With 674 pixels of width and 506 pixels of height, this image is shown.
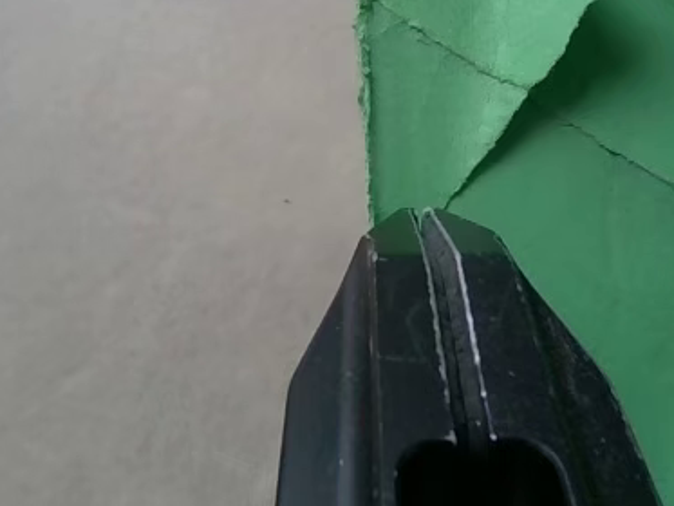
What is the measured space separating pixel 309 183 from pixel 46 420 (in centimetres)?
4.7

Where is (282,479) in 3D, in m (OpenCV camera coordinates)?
(-0.004, 0.019, 0.061)

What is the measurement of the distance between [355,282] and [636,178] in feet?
0.173

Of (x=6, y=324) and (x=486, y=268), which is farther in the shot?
(x=6, y=324)

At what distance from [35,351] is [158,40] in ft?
0.165

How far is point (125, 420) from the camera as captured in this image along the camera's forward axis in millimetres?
95

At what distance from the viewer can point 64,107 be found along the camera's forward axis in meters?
0.108

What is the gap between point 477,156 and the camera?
10.7 centimetres

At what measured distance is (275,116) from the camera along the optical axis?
4.28 inches

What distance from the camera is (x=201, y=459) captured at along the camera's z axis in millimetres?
94

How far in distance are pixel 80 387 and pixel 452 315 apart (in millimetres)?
53

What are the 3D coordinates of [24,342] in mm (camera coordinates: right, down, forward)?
(-42, 12, 98)

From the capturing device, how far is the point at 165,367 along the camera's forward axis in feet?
0.320

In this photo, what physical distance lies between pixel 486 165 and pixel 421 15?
0.029m

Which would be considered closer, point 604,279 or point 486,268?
point 486,268

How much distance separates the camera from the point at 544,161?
10.7 centimetres

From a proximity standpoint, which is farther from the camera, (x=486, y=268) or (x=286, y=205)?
(x=286, y=205)

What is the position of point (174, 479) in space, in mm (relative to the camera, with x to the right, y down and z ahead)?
(-20, 28, 93)

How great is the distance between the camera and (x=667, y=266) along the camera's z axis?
0.336ft

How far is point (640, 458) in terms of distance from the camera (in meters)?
0.062

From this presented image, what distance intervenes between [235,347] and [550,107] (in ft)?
0.197
